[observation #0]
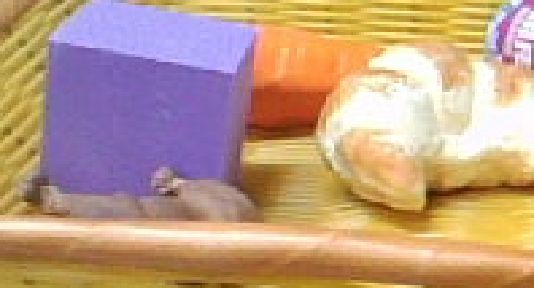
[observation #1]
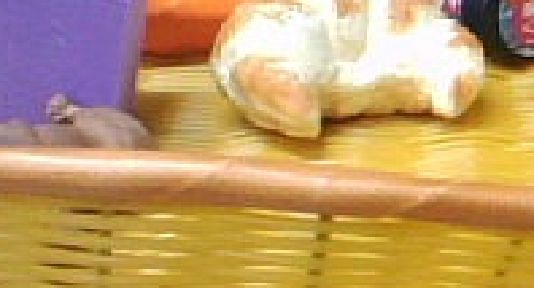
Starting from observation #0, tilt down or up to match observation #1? Down.
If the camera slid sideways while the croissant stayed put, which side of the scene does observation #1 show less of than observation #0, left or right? Left.
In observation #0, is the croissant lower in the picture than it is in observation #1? Yes.
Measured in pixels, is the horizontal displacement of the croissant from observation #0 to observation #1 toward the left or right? Left.
